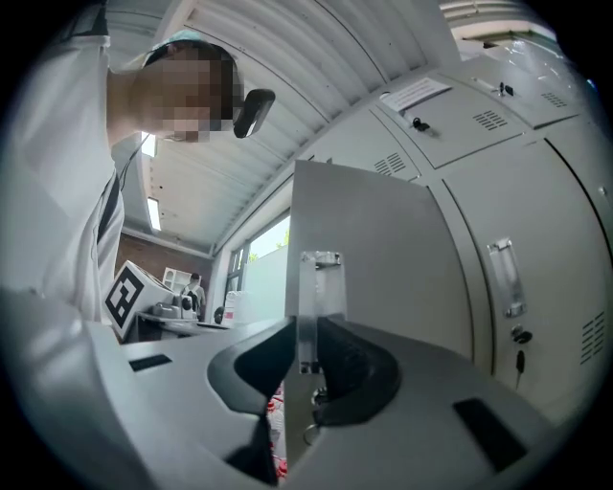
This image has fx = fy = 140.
Query: From the camera, how far is the point at 303,203?
A. 25.2 centimetres B. 16.5 centimetres C. 10.8 centimetres
Result: B
Query: What depth does the camera see the point at 250,215 at?
A. 247.2 centimetres B. 155.9 centimetres
Result: A
Query: Work out how far the point at 278,278 is from the camera's viewpoint.
A. 184.9 centimetres B. 267.2 centimetres
Result: A
